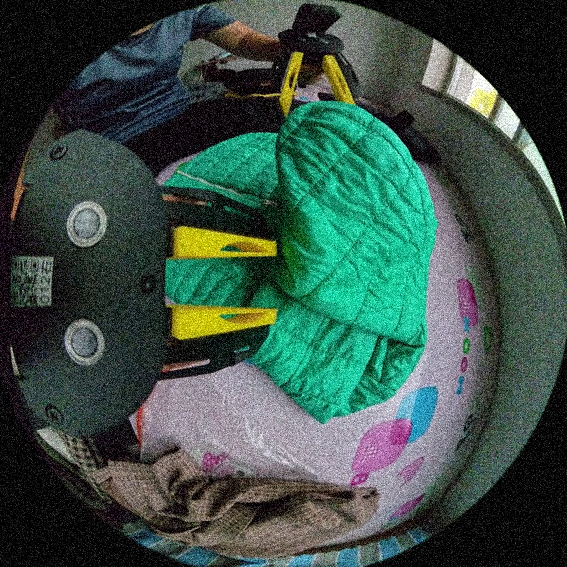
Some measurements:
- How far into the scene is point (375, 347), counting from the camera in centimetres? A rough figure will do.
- Roughly 16 centimeters
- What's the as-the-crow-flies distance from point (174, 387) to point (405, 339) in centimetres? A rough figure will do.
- Roughly 29 centimeters
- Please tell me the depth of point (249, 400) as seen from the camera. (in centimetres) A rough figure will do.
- Roughly 18 centimeters
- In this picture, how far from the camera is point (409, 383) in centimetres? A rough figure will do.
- Roughly 18 centimeters
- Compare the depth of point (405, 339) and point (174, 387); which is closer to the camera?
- Point (405, 339)
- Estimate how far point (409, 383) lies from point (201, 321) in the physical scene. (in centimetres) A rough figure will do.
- Roughly 29 centimeters
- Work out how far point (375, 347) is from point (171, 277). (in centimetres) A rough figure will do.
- Roughly 27 centimeters
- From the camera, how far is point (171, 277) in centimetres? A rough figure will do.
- Roughly 20 centimeters
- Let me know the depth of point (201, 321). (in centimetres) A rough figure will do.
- Roughly 7 centimeters
